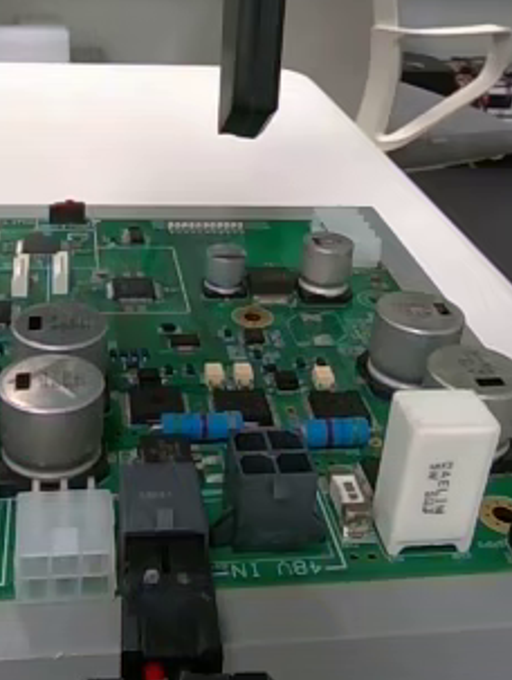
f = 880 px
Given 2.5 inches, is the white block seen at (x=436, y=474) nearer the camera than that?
No
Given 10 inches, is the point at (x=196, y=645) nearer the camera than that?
Yes
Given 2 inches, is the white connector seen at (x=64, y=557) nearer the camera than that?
No
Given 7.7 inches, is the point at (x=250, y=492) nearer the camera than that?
Yes
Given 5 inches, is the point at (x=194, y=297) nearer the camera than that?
No
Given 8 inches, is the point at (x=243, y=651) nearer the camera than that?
Yes
